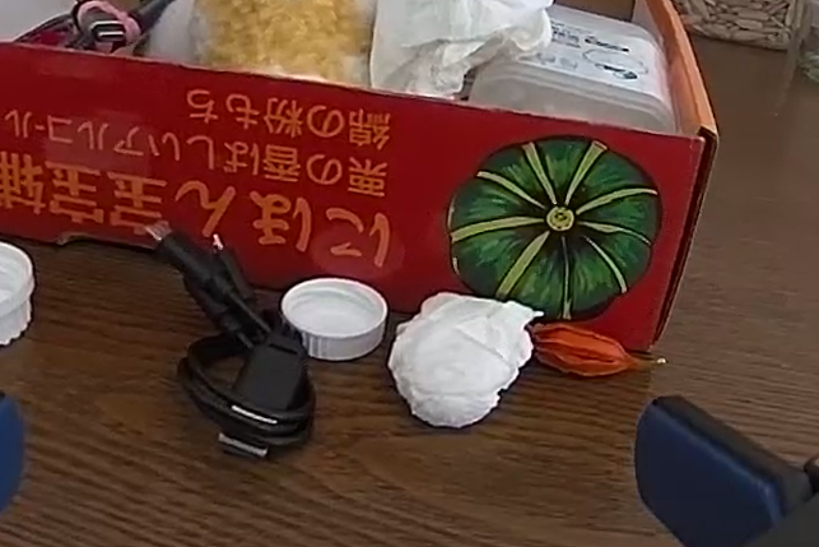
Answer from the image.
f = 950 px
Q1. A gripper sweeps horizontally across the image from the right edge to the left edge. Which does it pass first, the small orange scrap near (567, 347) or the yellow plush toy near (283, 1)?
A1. the small orange scrap

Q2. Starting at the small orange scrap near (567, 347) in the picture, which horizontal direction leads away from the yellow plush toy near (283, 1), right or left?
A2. right

